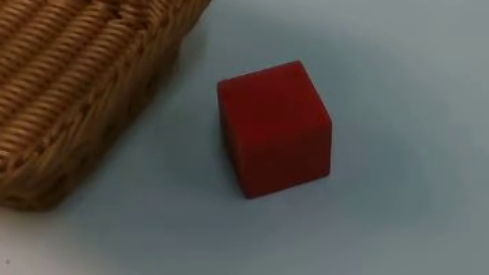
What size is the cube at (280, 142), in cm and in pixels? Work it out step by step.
Actual span ≈ 6.7 cm
Edges: (261, 69), (292, 186)
Apparent span = √((292 − 261)² + (186 − 69)²) = 121 px
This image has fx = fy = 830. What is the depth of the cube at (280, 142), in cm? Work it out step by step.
Depth = focal length × actual span ÷ apparent span = 830 × 6.7 ÷ 121 = 46.0 cm
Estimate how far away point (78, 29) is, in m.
0.536
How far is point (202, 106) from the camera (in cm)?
50.9
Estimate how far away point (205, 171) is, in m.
0.475
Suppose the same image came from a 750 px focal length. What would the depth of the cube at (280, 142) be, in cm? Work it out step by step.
Depth = focal length × actual span ÷ apparent span = 750 × 6.7 ÷ 121 = 41.5 cm
